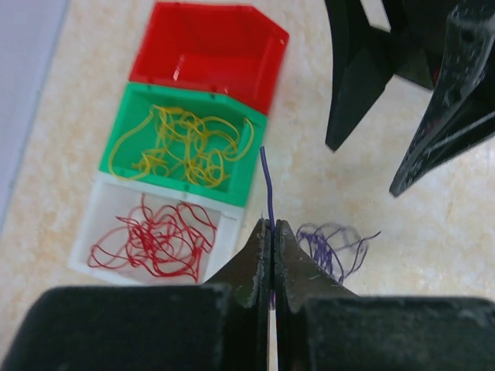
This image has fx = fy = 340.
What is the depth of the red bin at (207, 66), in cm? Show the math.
Actual span ≈ 18.2 cm
Edges: (146, 32), (280, 65)
Span in pixels = sqrt((280 - 146)^2 + (65 - 32)^2) = 138 px
Distance from the camera = focal length * actual span / span in pixels = 340 * 18.2 / 138 = 44.8 cm
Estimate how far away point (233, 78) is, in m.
0.48
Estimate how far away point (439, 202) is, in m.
0.39
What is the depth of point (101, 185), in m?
0.41
